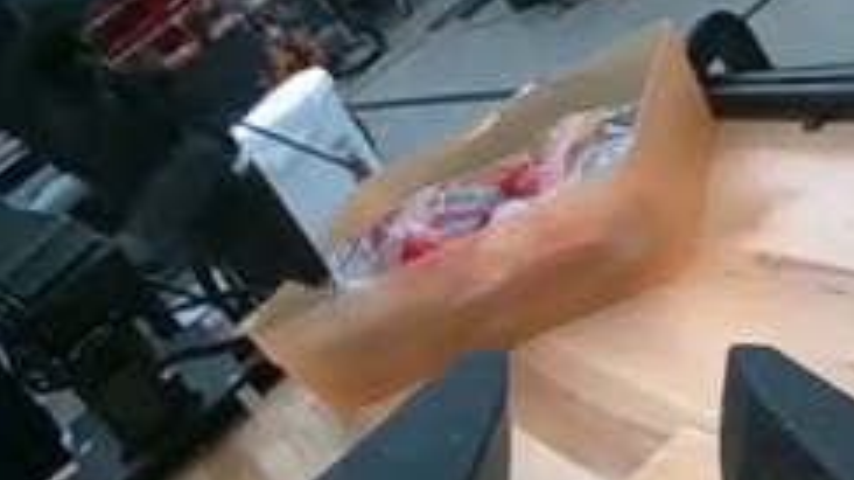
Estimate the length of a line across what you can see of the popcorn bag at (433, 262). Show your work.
True size ≈ 29.1 cm
Edges: (261, 346), (712, 127)
Size in the image = √((712 − 261)² + (346 − 127)²) = 501 px
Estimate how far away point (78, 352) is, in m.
0.738
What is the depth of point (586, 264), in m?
0.576
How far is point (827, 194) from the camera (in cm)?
54.8
